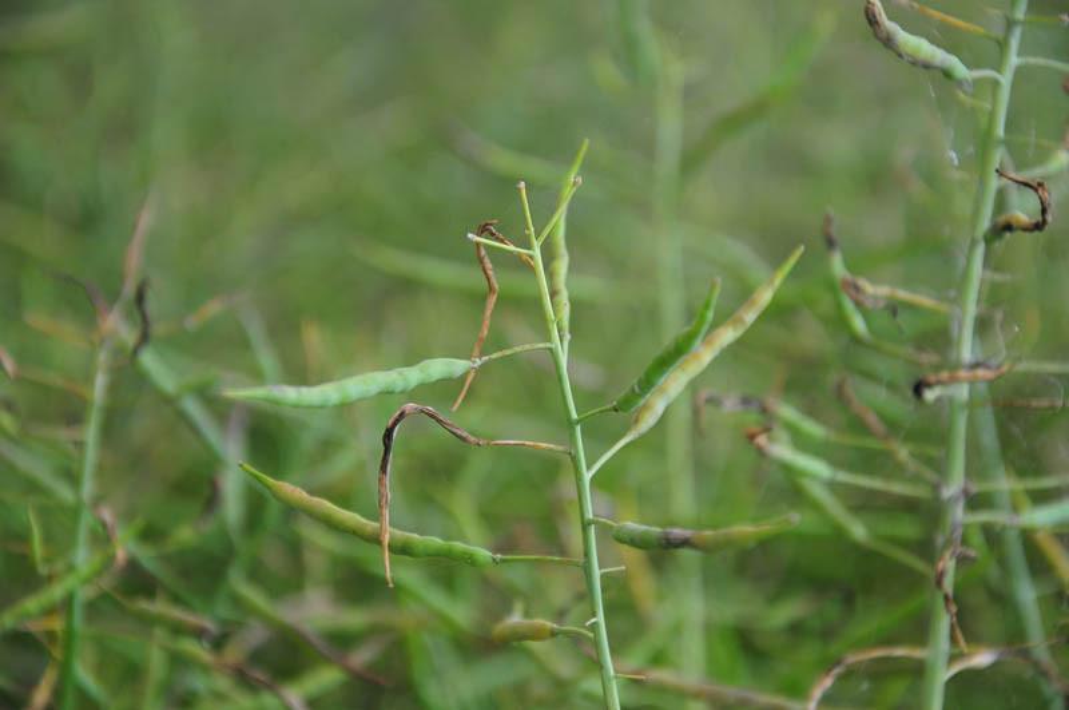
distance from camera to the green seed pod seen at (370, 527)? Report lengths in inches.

12.5 in.

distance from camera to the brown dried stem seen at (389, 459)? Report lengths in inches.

12.2 in.

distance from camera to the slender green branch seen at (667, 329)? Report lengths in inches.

21.7 in.

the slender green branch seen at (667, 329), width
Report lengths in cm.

0.8 cm.

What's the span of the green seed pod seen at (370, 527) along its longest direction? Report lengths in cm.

5.1 cm.

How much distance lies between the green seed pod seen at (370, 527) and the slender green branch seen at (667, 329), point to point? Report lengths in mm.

250 mm.

